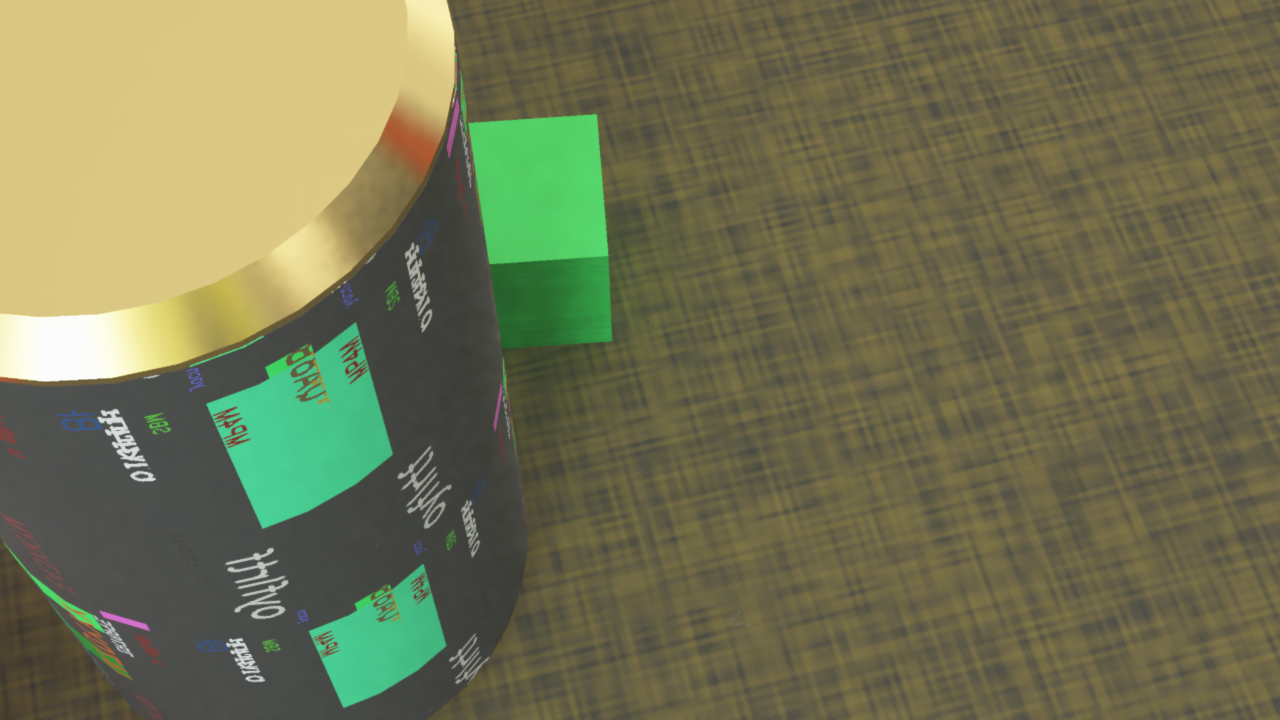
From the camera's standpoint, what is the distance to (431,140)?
176 millimetres

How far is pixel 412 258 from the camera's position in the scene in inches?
7.09

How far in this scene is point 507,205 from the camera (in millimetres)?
284

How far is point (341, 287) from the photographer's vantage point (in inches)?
6.73

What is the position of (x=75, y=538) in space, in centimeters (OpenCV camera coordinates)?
(-5.9, 1.9, 19.8)

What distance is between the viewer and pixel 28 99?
17.5 cm

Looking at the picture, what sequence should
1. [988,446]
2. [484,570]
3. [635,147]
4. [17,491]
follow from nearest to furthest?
[17,491] < [484,570] < [988,446] < [635,147]

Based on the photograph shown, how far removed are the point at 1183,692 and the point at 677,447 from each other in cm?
8.2

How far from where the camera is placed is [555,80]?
32.7 cm

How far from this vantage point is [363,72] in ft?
0.577

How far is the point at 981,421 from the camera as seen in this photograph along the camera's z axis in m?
0.295

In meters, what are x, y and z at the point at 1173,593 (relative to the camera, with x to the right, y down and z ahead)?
(0.079, 0.034, 0.281)

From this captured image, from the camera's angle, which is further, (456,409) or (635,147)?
(635,147)

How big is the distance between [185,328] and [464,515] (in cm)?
7.1

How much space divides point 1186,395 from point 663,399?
0.081 metres

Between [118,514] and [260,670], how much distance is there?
0.154 ft

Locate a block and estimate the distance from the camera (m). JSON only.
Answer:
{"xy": [545, 229], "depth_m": 0.282}
